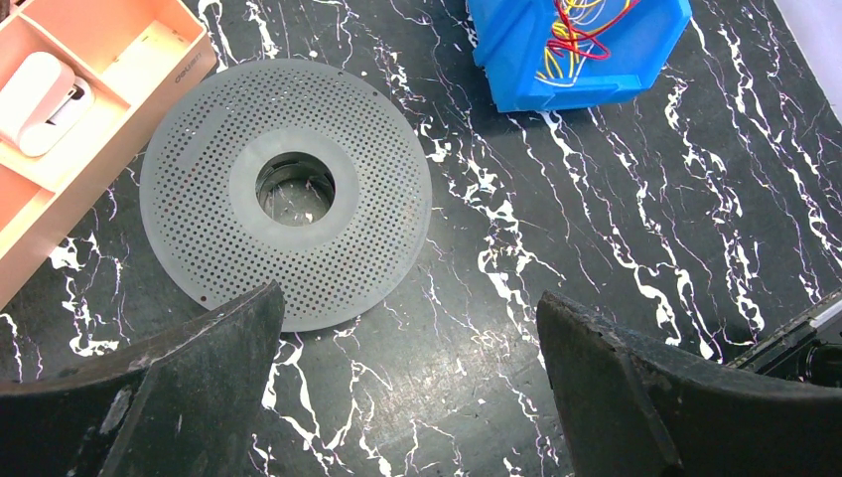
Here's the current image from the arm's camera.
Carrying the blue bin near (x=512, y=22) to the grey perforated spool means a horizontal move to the left in the frame.
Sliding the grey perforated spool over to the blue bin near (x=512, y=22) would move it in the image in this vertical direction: up.
